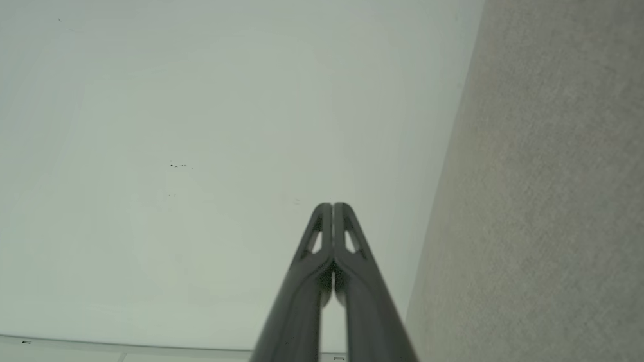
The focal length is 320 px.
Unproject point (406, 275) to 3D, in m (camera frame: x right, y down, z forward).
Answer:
(0.229, 0.254, 0.834)

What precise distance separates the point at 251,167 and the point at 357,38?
33.0cm

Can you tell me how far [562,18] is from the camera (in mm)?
186

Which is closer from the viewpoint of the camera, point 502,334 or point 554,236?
point 554,236

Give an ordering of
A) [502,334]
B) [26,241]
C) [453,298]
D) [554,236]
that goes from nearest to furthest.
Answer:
1. [554,236]
2. [502,334]
3. [453,298]
4. [26,241]

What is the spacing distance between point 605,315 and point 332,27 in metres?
0.508

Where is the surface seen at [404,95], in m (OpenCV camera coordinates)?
(0.151, -0.156, 0.575)

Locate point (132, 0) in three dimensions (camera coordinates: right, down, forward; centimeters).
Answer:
(-30.8, -29.4, 51.7)

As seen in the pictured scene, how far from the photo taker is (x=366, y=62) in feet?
1.798

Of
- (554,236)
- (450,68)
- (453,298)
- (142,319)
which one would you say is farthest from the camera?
(142,319)

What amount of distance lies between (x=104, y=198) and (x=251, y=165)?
0.370 m

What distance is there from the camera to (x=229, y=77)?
1.892 ft

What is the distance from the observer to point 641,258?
0.132 meters

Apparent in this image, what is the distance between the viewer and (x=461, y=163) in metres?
0.334

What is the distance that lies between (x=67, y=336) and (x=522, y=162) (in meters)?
1.353

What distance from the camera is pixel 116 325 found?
3.230ft

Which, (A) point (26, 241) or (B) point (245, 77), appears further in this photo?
(A) point (26, 241)

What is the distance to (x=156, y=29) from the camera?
0.540 metres

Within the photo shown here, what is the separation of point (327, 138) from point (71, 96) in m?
0.501

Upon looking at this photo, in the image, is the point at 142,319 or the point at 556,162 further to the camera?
the point at 142,319

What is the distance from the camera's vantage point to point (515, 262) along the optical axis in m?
0.225

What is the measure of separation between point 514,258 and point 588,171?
0.296 feet

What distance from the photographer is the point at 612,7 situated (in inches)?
5.90
